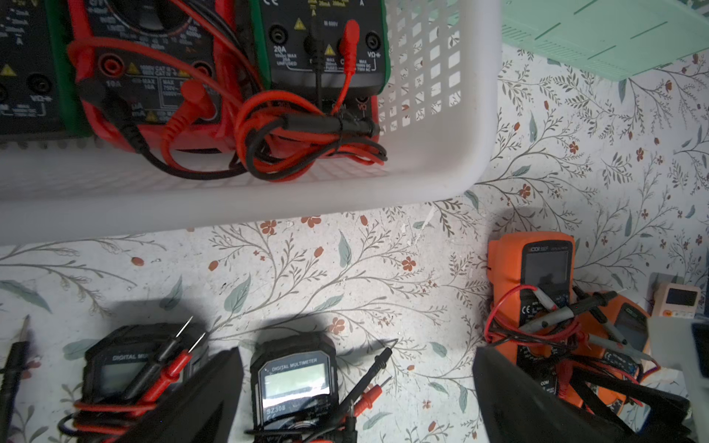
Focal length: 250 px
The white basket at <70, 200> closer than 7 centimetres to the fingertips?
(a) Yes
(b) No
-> b
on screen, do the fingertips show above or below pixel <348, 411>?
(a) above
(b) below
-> a
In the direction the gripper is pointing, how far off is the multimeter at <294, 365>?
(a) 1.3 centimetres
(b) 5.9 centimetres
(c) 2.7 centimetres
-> b
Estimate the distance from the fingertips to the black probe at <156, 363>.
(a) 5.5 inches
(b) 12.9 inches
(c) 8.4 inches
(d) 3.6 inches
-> a
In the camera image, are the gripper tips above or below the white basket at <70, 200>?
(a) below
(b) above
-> a
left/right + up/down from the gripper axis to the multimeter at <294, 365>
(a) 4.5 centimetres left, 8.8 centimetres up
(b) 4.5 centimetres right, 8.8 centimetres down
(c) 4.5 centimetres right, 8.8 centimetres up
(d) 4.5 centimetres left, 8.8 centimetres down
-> d
